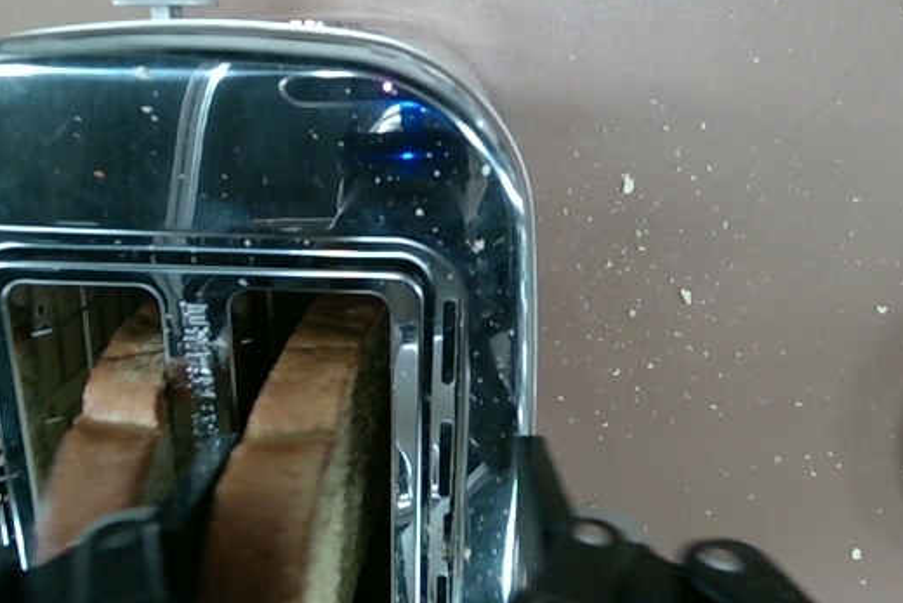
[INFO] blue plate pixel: not in the image
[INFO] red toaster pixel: red toaster not visible
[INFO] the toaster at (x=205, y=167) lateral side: left
